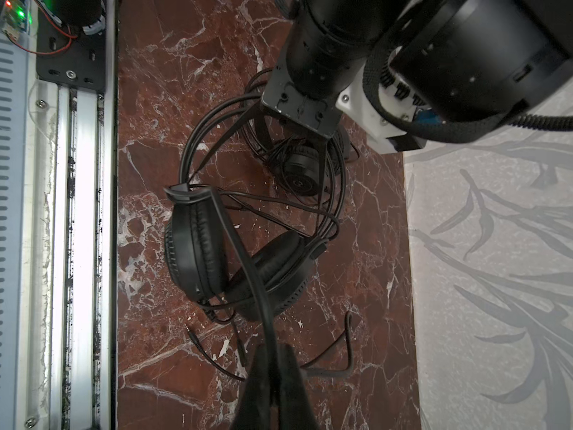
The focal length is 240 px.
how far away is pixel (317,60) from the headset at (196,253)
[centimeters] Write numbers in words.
Seventeen centimetres.
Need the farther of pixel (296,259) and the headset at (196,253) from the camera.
Pixel (296,259).
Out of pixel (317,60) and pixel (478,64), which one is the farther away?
Pixel (317,60).
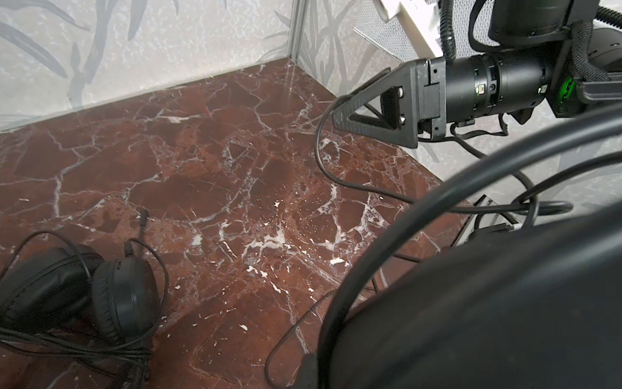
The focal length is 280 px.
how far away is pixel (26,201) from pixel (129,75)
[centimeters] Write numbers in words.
Thirty-three centimetres.
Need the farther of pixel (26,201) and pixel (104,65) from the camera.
Pixel (104,65).
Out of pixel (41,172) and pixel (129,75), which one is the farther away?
Pixel (129,75).
